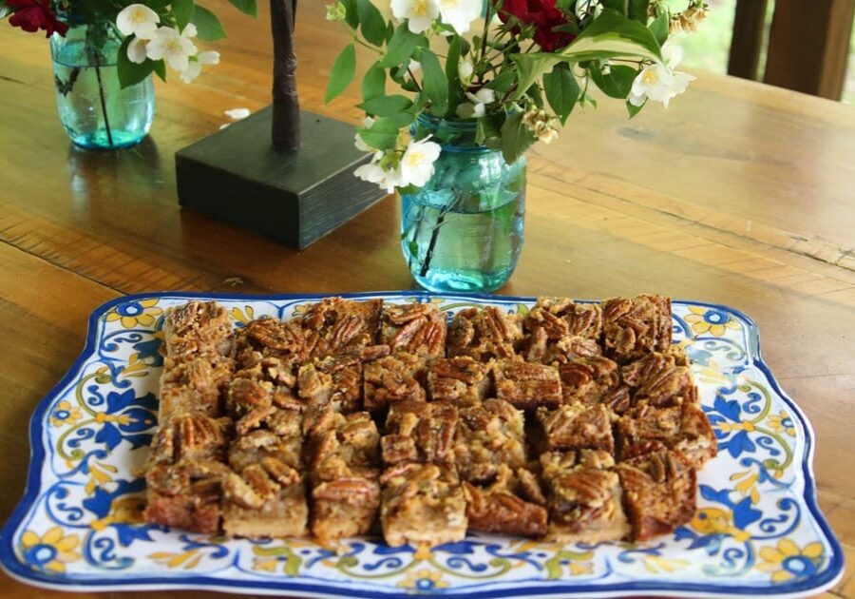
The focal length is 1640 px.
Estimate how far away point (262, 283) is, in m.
1.195
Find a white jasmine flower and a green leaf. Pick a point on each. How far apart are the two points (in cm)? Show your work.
White jasmine flower: at (660, 80), depth ~ 103.7 cm
Green leaf: at (434, 83), depth ~ 103.1 cm
Difference across the image ~ 14.3 cm
Depth difference = 103.7 - 103.1 = 0.6 cm
Distance = sqrt(difference across the image**2 + depth difference**2) = sqrt(14.3**2 + 0.6**2) = 14.3 cm
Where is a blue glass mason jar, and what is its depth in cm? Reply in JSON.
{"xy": [464, 213], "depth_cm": 112.1}
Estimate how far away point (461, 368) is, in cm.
101.1
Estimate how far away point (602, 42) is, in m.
0.987
